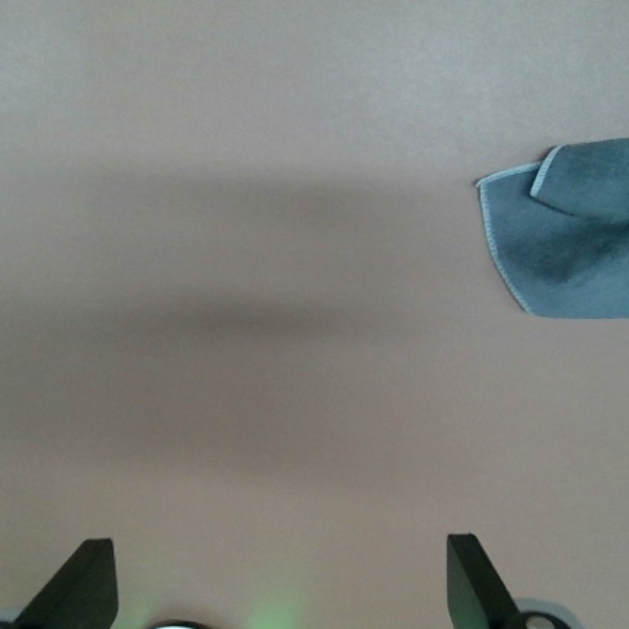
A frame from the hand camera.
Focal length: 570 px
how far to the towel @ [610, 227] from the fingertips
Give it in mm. 395
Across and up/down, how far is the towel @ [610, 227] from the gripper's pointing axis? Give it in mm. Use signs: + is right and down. [242, -114]
